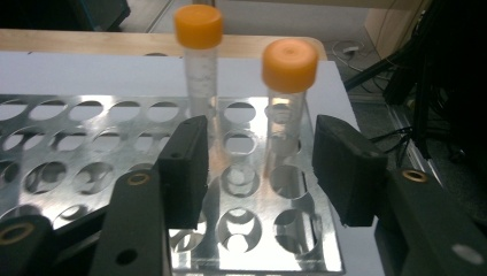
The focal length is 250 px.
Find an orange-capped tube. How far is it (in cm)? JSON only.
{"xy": [290, 56], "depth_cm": 9.0}
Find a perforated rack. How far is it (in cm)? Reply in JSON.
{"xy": [271, 207], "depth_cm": 10.9}
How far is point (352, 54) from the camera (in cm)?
160.2
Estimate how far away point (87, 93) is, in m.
0.273
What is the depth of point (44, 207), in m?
0.108
